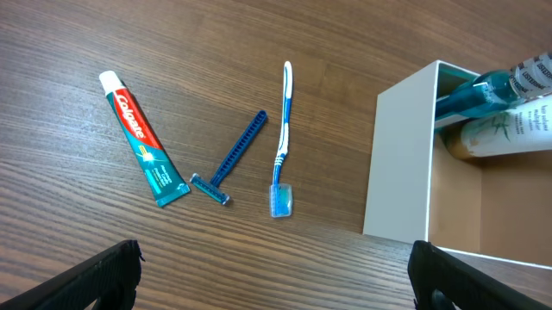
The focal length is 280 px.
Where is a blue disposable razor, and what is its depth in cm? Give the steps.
Pixel: (210, 188)
Edges: (207, 193), (264, 111)
Size in the image = √((264 − 207)² + (193 − 111)²) = 100 px
True size ≈ 11.1 cm
Depth = focal length × true size / size in the image = 280 × 11.1 / 100 = 31.1 cm
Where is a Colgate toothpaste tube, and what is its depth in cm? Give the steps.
Pixel: (169, 186)
Edges: (110, 70), (175, 199)
Size in the image = √((175 − 110)² + (199 − 70)²) = 144 px
True size ≈ 14.6 cm
Depth = focal length × true size / size in the image = 280 × 14.6 / 144 = 28.4 cm
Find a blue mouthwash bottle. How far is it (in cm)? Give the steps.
Pixel: (501, 89)
Edges: (487, 72), (500, 111)
Size in the image = √((500 − 487)² + (111 − 72)²) = 41 px
True size ≈ 3.8 cm
Depth = focal length × true size / size in the image = 280 × 3.8 / 41 = 26.0 cm
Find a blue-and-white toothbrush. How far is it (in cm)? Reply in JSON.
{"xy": [280, 189], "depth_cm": 31.5}
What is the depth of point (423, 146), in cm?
26.6
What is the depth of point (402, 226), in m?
0.27
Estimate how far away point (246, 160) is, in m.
0.32
